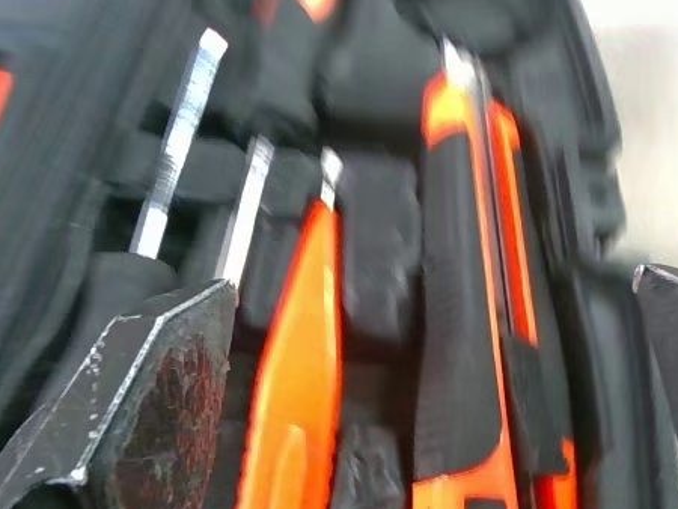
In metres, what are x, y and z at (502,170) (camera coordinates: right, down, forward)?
(0.045, -0.023, 0.161)

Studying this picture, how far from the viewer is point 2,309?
131mm

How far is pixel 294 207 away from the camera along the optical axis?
0.153 m

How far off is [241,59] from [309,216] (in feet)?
0.217

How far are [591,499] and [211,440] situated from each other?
0.078 m

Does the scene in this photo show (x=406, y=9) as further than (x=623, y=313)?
Yes

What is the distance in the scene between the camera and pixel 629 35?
0.215 m

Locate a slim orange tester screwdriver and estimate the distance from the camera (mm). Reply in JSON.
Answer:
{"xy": [285, 414], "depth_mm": 125}

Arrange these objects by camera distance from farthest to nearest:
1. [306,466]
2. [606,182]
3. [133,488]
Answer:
[606,182] → [306,466] → [133,488]

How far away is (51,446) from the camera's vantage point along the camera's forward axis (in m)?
0.059

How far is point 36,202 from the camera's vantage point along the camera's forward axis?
0.147m

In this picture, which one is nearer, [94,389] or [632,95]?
[94,389]

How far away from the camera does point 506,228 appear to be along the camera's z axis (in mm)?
151

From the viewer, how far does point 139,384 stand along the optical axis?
0.066 m

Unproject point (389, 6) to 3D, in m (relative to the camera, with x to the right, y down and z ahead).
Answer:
(0.017, -0.081, 0.194)

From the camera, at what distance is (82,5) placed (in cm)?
18.3

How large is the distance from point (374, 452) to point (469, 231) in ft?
0.186

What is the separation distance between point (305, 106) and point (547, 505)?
12.0 centimetres
